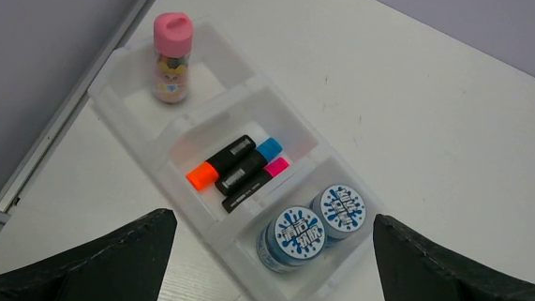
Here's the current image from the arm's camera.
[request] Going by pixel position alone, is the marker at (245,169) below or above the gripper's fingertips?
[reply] The marker at (245,169) appears above the gripper's fingertips in the camera image.
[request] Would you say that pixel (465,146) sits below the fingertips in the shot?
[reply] No.
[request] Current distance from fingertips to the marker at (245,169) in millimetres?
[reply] That's about 330 millimetres.
